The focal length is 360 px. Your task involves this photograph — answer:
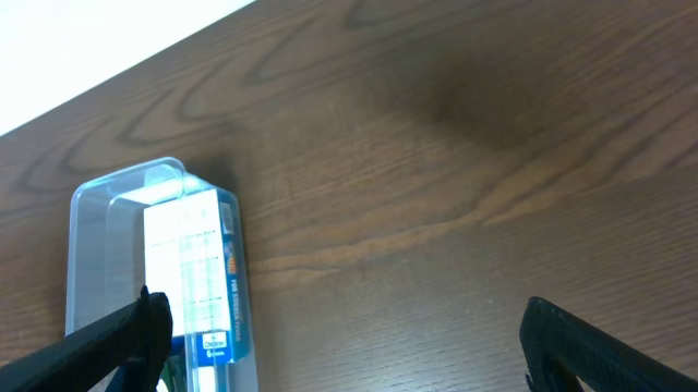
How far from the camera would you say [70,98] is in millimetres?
514

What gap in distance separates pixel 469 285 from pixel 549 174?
0.117 meters

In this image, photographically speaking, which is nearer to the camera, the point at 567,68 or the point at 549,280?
the point at 549,280

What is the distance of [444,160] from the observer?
331mm

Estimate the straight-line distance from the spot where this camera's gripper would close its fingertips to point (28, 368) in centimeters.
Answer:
6.5

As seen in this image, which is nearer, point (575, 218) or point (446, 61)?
point (575, 218)

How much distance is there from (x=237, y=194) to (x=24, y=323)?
352mm

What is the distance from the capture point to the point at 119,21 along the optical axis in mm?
412

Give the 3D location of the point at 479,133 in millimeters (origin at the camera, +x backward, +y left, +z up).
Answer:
(-326, -123, 57)

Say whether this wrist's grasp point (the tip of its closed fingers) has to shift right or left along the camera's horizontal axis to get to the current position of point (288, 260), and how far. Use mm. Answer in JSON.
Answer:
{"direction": "left", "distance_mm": 58}

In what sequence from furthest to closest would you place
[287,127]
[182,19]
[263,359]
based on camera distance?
[182,19] → [287,127] → [263,359]

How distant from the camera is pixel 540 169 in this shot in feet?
0.998

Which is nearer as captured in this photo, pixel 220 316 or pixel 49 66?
pixel 220 316

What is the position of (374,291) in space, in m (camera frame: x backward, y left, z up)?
(-0.329, -0.027, -0.090)

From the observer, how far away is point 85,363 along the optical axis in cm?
6.6

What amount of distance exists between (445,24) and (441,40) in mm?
18

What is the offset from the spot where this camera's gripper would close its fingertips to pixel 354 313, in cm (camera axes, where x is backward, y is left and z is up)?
(-23.6, -0.9, -7.6)

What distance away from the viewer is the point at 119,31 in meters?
0.425

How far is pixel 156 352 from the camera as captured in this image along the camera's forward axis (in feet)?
0.286

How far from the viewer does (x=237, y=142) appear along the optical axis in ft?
1.340

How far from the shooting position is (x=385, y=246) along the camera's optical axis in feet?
1.093

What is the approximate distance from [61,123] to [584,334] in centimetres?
65.3

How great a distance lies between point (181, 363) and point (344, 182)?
0.235 m

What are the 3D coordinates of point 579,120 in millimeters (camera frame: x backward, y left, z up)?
(-302, -201, 64)

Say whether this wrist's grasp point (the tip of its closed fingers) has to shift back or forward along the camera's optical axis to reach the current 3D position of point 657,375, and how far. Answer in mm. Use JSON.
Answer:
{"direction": "back", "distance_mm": 36}

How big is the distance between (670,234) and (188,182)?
1.344 feet

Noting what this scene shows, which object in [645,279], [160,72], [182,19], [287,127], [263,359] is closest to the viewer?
[645,279]
